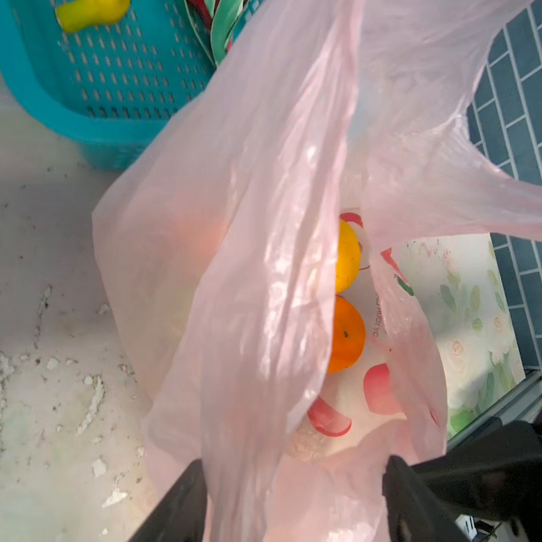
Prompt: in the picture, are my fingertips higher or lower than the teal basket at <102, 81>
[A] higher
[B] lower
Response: B

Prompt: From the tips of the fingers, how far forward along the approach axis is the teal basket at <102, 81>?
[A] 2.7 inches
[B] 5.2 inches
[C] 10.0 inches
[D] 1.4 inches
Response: C

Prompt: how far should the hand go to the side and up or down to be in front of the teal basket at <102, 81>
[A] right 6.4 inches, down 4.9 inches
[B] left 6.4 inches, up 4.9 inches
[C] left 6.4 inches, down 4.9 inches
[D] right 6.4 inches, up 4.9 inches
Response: B

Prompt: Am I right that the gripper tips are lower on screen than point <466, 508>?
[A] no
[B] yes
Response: A

